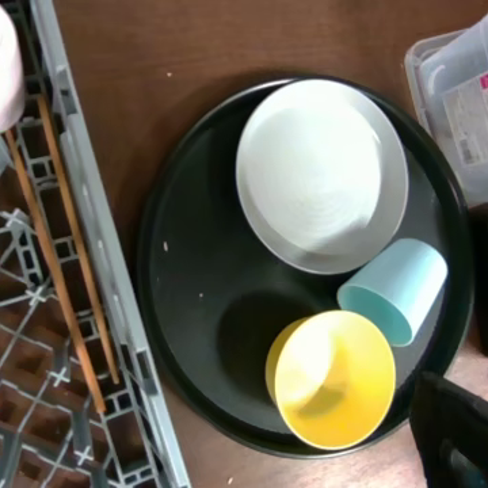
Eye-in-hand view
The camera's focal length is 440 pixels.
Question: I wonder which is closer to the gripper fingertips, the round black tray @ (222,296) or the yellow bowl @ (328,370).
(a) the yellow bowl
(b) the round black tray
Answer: (b) the round black tray

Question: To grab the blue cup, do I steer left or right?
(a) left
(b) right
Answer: (b) right

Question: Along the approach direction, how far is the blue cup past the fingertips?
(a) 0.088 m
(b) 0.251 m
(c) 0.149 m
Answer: (b) 0.251 m

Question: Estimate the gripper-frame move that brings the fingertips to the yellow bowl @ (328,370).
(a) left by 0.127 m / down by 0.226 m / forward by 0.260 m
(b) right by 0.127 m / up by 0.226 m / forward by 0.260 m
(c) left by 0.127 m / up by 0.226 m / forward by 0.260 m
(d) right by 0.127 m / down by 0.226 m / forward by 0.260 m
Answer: (d) right by 0.127 m / down by 0.226 m / forward by 0.260 m

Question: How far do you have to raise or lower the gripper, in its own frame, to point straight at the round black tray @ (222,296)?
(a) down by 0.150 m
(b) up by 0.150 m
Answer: (a) down by 0.150 m

